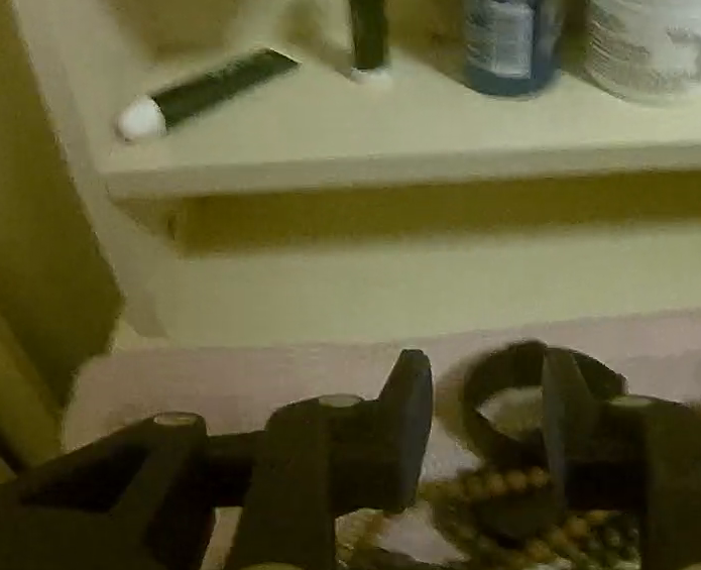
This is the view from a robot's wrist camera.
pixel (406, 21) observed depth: 32.6 cm
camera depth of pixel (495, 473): 27.6 cm
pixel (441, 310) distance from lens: 35.2 cm
